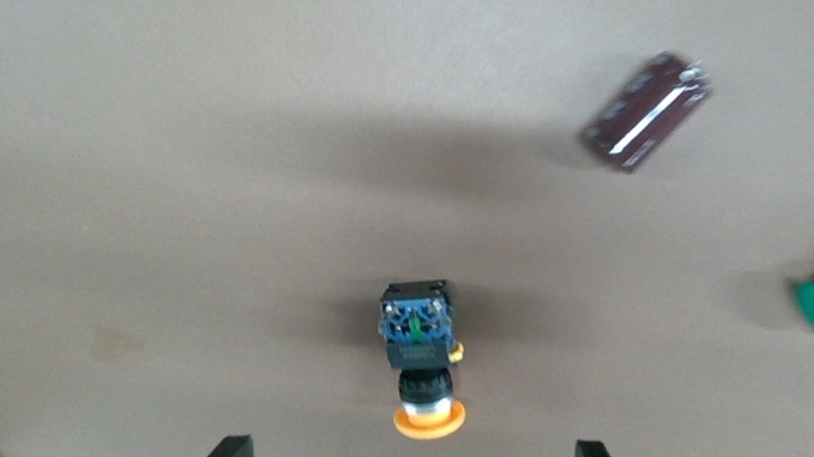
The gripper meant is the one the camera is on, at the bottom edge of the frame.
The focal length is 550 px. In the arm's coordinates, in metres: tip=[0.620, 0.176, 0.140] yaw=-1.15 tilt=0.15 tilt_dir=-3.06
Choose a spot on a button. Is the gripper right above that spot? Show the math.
Button: at (419, 337)
Where the gripper would land: (442, 316)
Offset right in the image ≈ -0.011 m
Offset up in the image ≈ -0.012 m
Image right, in the arm's axes = (cos(yaw), sin(yaw)) = (cos(-1.15), sin(-1.15)) = (0.408, -0.913)
Image up, in the arm's axes = (-sin(yaw), cos(yaw)) = (0.913, 0.408)
Move = offset right · image right + offset up · image up = -0.011 · (0.408, -0.913) + (-0.012) · (0.913, 0.408) = (-0.015, 0.005) m
Target = tip + move = (0.620, 0.176) + (-0.015, 0.005) = (0.605, 0.181) m
Distance to move = √((-0.015)² + 0.005²) = 0.016 m
Lined up (within 0.02 m)? 0.016 < 0.02, so yes
